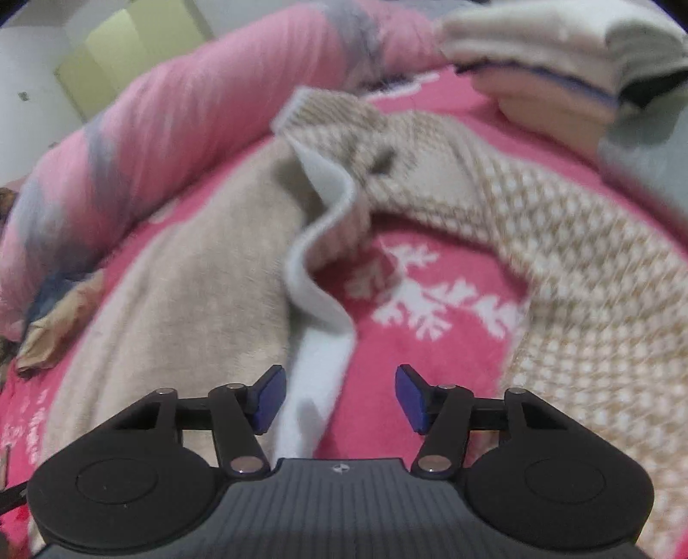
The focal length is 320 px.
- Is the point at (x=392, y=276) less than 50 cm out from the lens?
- Yes
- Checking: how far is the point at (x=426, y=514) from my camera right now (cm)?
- 4.4 cm
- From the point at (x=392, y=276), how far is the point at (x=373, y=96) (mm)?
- 619 mm
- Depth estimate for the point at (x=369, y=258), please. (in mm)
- 297 mm
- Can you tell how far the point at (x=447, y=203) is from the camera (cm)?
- 25.8 cm
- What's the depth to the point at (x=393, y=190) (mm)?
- 281 mm
